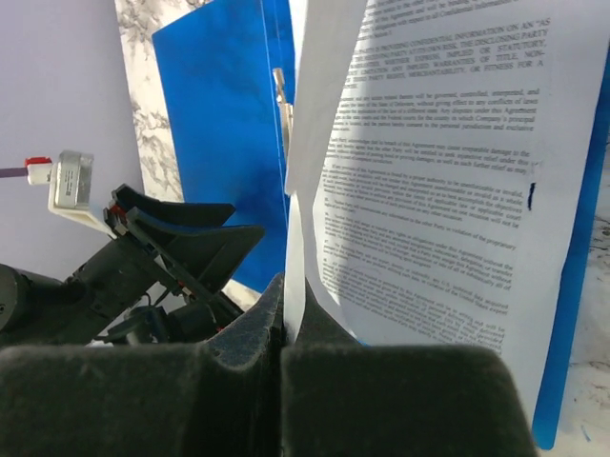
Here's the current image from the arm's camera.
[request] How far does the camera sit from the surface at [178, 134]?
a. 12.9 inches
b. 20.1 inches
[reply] b. 20.1 inches
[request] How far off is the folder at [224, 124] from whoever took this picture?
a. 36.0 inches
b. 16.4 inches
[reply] b. 16.4 inches
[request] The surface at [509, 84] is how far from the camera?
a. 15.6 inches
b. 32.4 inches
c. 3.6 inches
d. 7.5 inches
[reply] d. 7.5 inches
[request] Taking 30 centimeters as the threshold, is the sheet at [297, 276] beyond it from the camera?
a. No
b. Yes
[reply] a. No
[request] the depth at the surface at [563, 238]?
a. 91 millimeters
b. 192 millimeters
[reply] b. 192 millimeters
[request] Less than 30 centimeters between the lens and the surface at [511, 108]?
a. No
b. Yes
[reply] b. Yes
